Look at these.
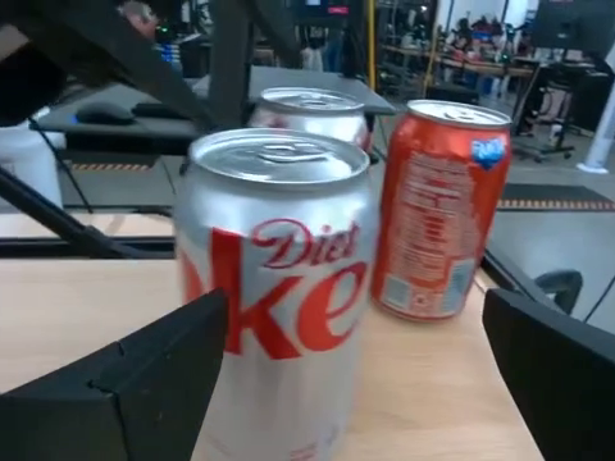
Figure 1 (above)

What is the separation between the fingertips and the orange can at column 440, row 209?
11.8 cm
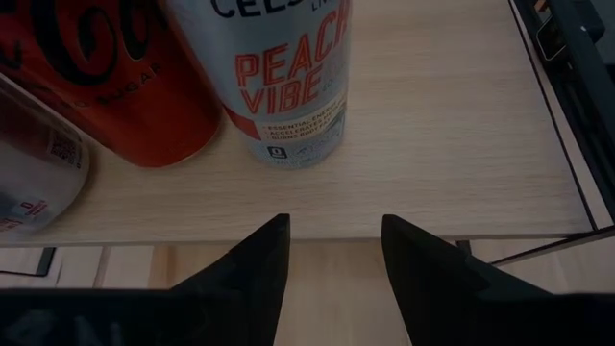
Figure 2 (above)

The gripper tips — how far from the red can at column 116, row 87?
9.6 cm
